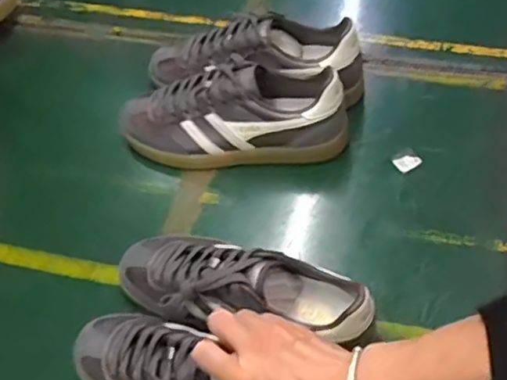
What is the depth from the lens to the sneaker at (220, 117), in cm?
64.3
